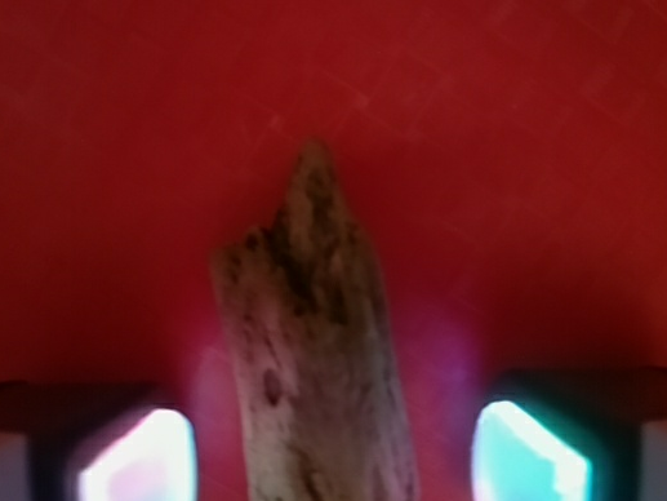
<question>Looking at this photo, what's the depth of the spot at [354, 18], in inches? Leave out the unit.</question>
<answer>3</answer>
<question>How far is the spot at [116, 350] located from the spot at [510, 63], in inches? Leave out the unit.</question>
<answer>4</answer>
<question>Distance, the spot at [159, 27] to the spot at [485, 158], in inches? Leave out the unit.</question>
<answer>3</answer>
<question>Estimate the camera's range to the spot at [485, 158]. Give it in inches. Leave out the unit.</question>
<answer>3</answer>
